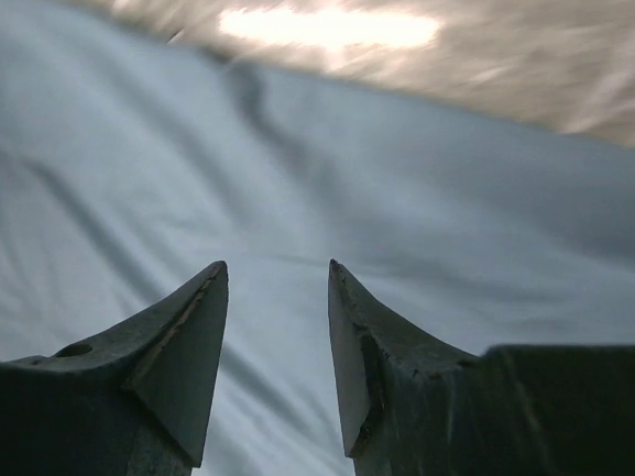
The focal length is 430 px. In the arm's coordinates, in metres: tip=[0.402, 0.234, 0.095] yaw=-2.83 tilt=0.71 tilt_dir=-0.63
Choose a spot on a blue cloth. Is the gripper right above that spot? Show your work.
Blue cloth: at (108, 161)
Where the gripper would land: (354, 211)
Offset right in the picture ≈ -0.169 m
Offset up in the picture ≈ 0.011 m
Picture right, in the arm's axes = (cos(yaw), sin(yaw)) = (cos(-2.83), sin(-2.83)) = (-0.952, -0.307)
Picture up, in the arm's axes = (-sin(yaw), cos(yaw)) = (0.307, -0.952)
Move = offset right × picture right + offset up × picture up = -0.169 × (-0.952, -0.307) + 0.011 × (0.307, -0.952) = (0.164, 0.041) m
Goal = tip + move = (0.402, 0.234) + (0.164, 0.041) = (0.566, 0.275) m
Distance to move = √(0.164² + 0.041²) = 0.169 m
Lined up (within 0.02 m)? 0.169 ≥ 0.02, so no
